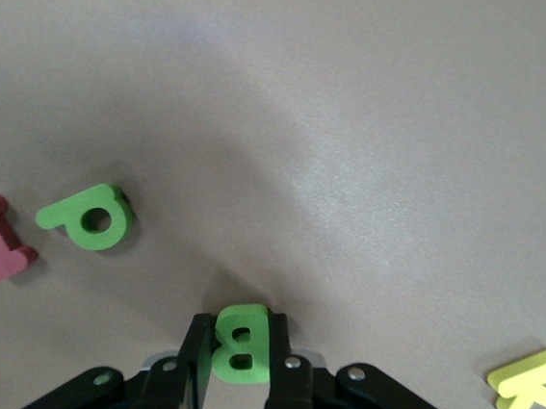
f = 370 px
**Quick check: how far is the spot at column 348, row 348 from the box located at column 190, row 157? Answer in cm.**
I'd need a view that shows the box, and this one doesn't.

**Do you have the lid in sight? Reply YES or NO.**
NO

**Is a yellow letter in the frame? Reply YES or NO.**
YES

